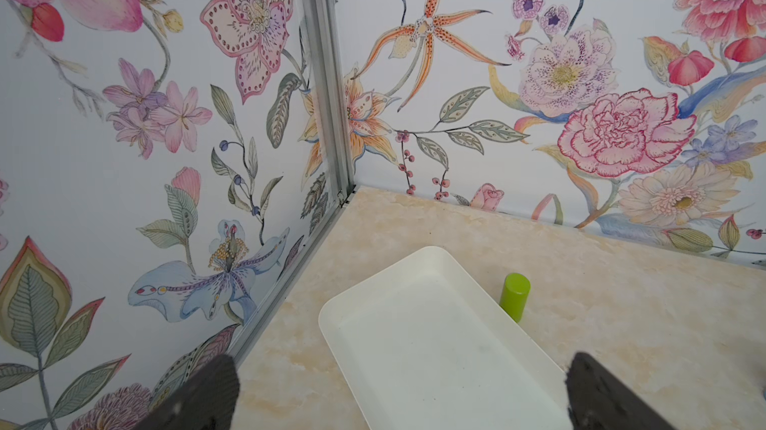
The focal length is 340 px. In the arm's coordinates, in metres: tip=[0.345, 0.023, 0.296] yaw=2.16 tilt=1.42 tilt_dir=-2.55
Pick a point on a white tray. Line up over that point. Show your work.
White tray: at (456, 385)
Going straight down, the gripper lands: below the picture
Gap right in the picture ~ 0.058 m
Gap up in the picture ~ 0.133 m
Picture right, in the arm's axes = (cos(yaw), sin(yaw)) = (cos(2.16), sin(2.16)) = (-0.556, 0.831)
Picture up, in the arm's axes = (-sin(yaw), cos(yaw)) = (-0.831, -0.556)
Move = gap right * picture right + gap up * picture up = 0.058 * (-0.556, 0.831) + 0.133 * (-0.831, -0.556) = (-0.143, -0.026) m
Goal = tip + move = (0.345, 0.023) + (-0.143, -0.026) = (0.202, -0.003) m
Length of the move = sqrt((-0.143)**2 + (-0.026)**2) = 0.145 m
Lined up before the move (within 0.02 m)? 0.145 >= 0.02, so no
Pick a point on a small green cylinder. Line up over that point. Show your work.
Small green cylinder: at (516, 288)
Going straight down, the gripper lands: below the picture
Gap right in the picture ~ 0.134 m
Gap up in the picture ~ 0.208 m
Picture right, in the arm's axes = (cos(yaw), sin(yaw)) = (cos(2.16), sin(2.16)) = (-0.556, 0.831)
Picture up, in the arm's axes = (-sin(yaw), cos(yaw)) = (-0.831, -0.556)
Move = gap right * picture right + gap up * picture up = 0.134 * (-0.556, 0.831) + 0.208 * (-0.831, -0.556) = (-0.247, -0.004) m
Goal = tip + move = (0.345, 0.023) + (-0.247, -0.004) = (0.098, 0.019) m
Length of the move = sqrt((-0.247)**2 + (-0.004)**2) = 0.247 m
Lined up before the move (within 0.02 m)? 0.247 >= 0.02, so no
